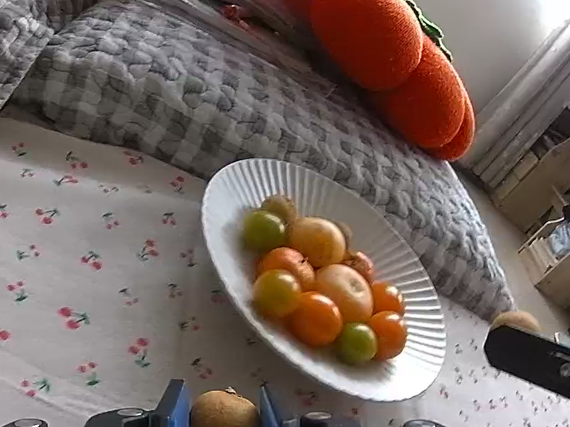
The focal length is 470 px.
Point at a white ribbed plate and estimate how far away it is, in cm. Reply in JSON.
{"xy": [415, 296], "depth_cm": 36.5}
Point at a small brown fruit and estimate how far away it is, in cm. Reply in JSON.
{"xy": [223, 425], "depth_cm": 13.8}
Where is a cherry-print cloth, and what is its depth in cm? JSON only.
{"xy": [36, 296], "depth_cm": 24.8}
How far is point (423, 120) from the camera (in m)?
0.465
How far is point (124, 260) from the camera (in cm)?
29.6
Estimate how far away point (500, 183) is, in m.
2.149
